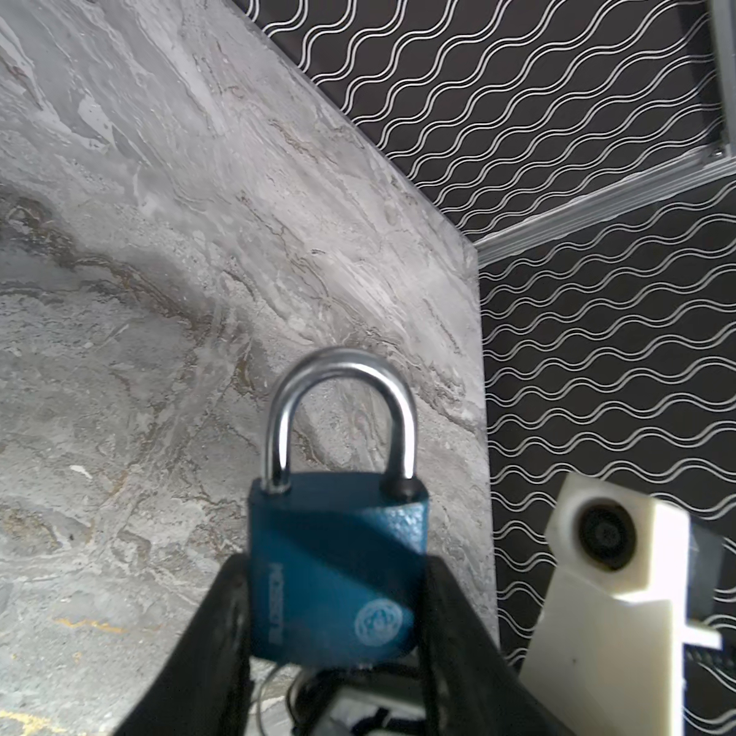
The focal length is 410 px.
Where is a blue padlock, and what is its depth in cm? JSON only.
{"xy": [338, 527], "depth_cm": 8.0}
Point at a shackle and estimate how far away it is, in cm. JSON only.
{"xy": [326, 364], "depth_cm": 8.3}
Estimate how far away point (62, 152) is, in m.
0.297
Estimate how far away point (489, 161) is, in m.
0.668
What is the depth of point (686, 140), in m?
0.605
